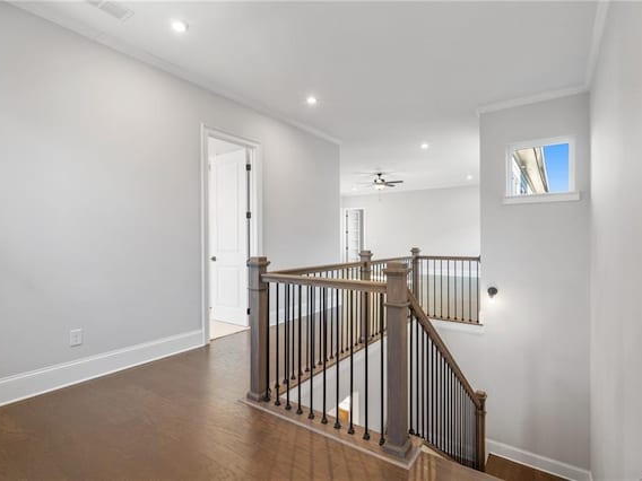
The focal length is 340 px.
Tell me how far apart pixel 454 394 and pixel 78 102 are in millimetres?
4347

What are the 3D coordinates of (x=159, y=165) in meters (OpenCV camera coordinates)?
(-1.58, -0.74, 3.27)

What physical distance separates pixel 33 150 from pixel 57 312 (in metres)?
1.24

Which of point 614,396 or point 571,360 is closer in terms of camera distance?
point 614,396

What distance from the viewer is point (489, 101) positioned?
14.4 feet

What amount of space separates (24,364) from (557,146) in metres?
5.96

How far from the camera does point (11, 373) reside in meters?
2.39

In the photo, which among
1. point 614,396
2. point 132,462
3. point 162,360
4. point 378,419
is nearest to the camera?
point 132,462

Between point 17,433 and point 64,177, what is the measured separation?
5.90 feet

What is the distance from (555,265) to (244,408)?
3999 mm

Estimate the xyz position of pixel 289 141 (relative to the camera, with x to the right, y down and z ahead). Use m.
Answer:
(-0.46, -1.44, 4.88)

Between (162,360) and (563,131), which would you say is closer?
(162,360)

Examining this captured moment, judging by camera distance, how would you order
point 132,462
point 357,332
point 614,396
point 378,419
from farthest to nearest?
point 378,419
point 357,332
point 614,396
point 132,462

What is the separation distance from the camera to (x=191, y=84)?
11.7 feet

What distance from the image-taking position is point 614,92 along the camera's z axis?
7.92 feet

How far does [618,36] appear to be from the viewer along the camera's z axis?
2204 mm

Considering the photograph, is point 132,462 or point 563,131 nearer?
point 132,462

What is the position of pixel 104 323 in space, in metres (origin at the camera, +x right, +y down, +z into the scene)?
(-1.87, 0.71, 2.87)

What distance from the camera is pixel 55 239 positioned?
2587 millimetres

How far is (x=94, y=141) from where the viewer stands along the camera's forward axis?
110 inches

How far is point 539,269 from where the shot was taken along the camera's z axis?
14.2 feet

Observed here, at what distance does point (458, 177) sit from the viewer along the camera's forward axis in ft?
32.3

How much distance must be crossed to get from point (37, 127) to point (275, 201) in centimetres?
259
